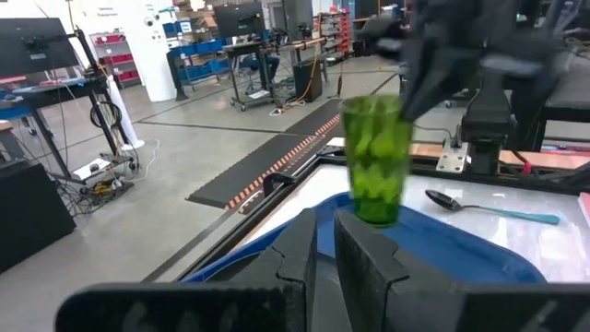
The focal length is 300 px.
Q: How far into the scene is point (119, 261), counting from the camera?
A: Maybe 190.6cm.
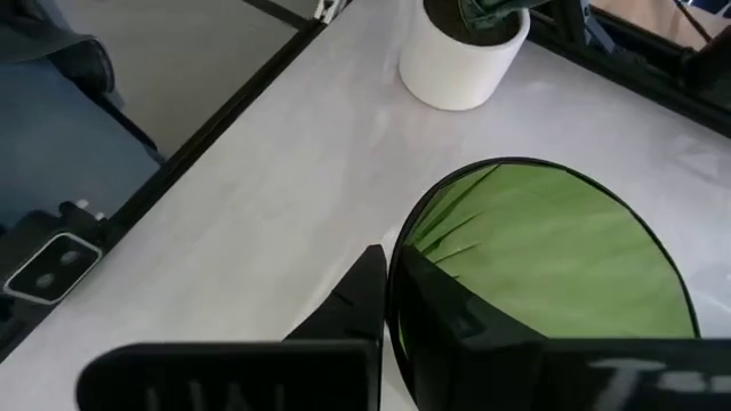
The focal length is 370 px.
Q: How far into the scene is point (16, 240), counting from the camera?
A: Maybe 22.5cm.
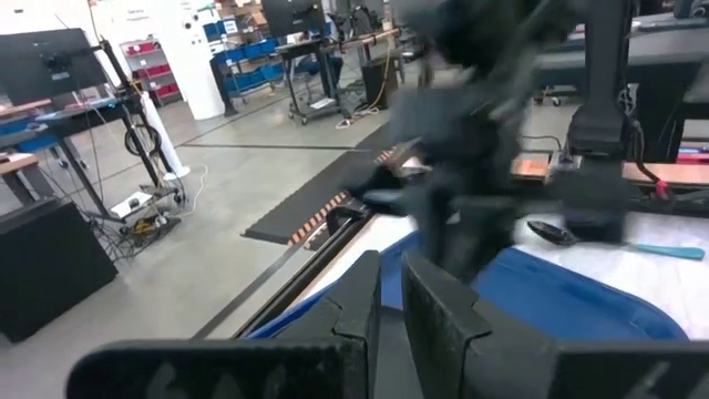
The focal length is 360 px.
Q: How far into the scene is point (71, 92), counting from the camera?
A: Maybe 257.5cm.
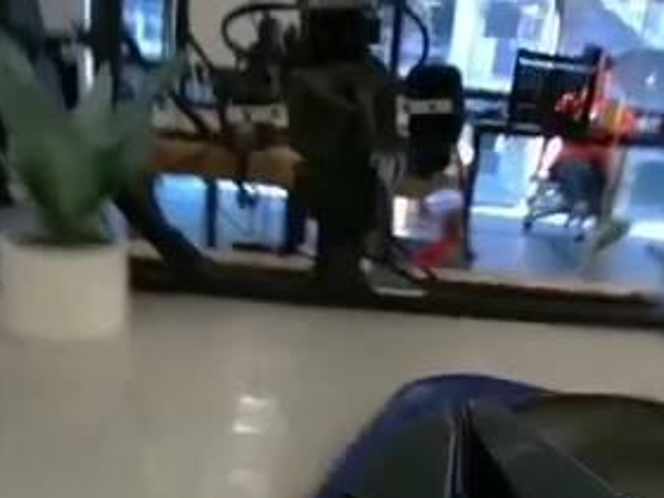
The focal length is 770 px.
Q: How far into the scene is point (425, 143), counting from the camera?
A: Maybe 64.4cm.
